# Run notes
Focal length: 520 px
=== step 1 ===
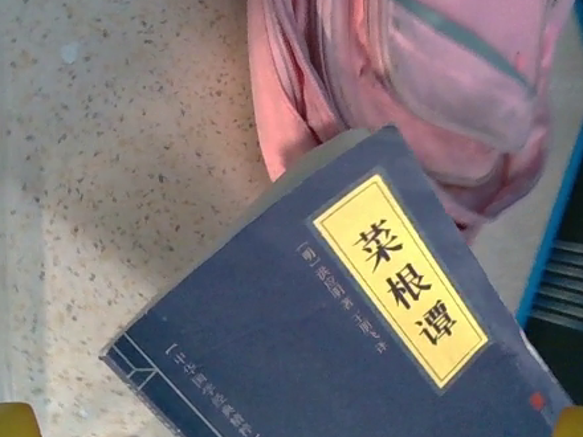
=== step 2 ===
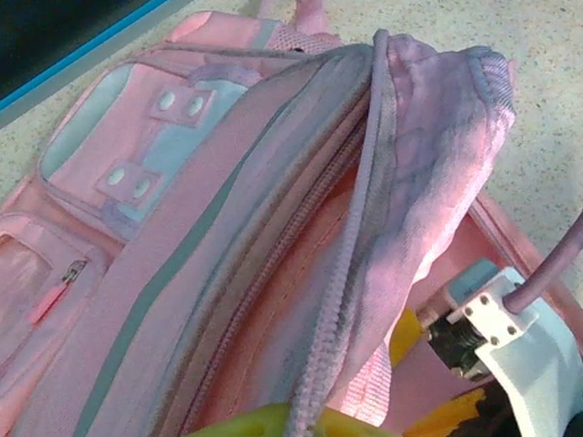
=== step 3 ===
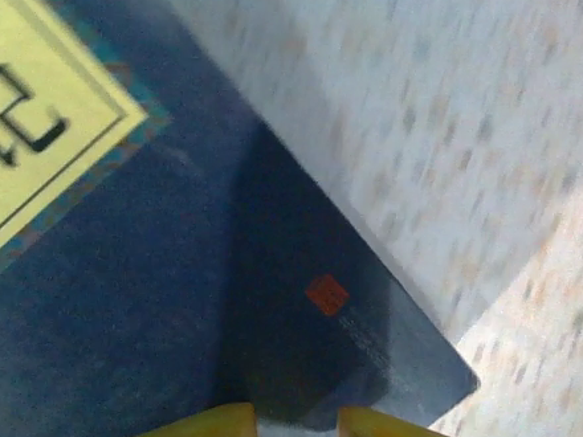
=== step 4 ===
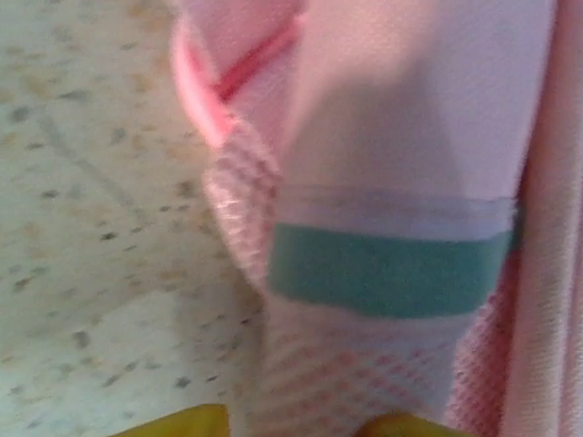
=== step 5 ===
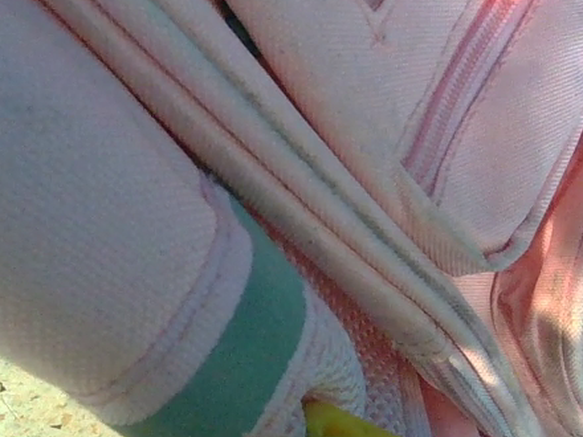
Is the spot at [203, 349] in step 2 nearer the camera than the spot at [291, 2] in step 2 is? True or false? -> True
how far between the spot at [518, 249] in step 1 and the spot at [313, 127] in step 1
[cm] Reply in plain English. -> That's roughly 48.3 cm.
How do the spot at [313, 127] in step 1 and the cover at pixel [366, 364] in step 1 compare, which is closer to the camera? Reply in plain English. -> Going with the cover at pixel [366, 364] in step 1.
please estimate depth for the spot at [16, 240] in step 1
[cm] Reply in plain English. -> Its depth is about 22.2 cm.
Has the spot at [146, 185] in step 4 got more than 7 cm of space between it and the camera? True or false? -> True
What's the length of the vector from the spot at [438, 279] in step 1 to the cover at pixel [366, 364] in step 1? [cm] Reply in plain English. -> The distance is about 4.4 cm.
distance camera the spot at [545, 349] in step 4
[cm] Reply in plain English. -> The spot at [545, 349] in step 4 sits about 9.9 cm away.
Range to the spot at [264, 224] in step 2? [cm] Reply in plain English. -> Estimated at 13.4 cm.
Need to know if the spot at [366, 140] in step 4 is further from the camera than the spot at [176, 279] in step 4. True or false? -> False
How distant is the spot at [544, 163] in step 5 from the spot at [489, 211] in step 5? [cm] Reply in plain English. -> Looks like 1.9 cm.
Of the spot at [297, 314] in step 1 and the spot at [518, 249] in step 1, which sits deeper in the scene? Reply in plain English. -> The spot at [518, 249] in step 1 is more distant.
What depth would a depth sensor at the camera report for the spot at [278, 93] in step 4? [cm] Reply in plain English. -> I'd estimate 9.6 cm.
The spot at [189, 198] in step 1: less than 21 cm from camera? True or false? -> False
